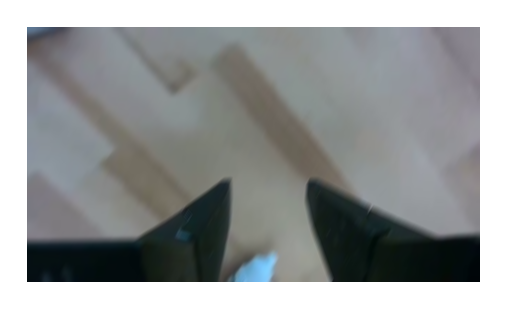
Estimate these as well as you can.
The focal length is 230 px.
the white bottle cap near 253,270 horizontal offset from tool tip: Left 1.0cm
